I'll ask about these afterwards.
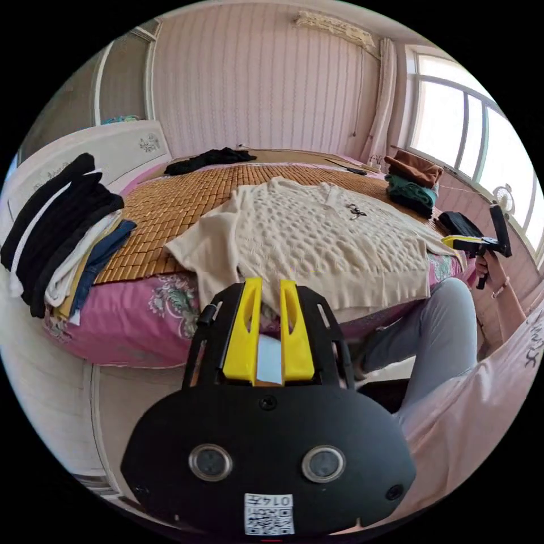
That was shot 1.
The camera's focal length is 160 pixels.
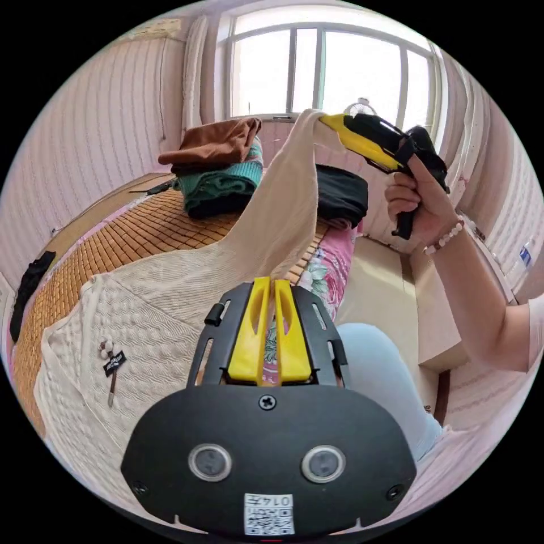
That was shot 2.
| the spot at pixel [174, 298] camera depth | 28.5 cm |
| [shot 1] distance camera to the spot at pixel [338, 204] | 51.5 cm |
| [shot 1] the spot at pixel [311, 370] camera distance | 6.1 cm |
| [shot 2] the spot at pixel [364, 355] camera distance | 24.4 cm |
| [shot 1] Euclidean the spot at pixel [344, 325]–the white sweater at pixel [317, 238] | 20.9 cm |
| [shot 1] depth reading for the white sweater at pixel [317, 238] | 36.2 cm |
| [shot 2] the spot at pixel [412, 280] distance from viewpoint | 127.1 cm |
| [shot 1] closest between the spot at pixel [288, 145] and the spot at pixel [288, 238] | the spot at pixel [288, 238] |
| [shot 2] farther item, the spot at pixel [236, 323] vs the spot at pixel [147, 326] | the spot at pixel [147, 326] |
